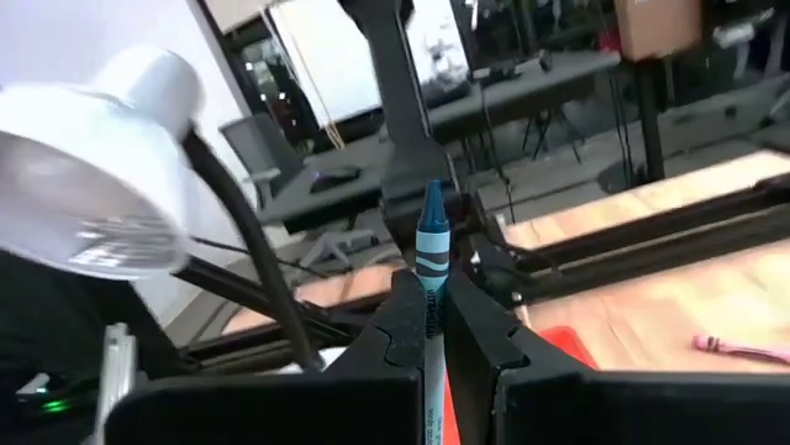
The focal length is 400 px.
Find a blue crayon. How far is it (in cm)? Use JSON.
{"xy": [432, 272], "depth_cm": 9.7}
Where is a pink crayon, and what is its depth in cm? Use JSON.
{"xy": [706, 344], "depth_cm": 28.4}
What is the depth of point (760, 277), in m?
0.325
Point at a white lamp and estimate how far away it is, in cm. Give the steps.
Pixel: (94, 199)
Edges: (99, 73), (99, 276)
Size in the image = 276 - 73 = 203 px
Actual size ≈ 13.0 cm
Distance from the camera = focal length × actual size / size in the image = 400 × 13.0 / 203 = 25.6 cm
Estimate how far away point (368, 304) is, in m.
0.467
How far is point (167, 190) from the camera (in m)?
0.216
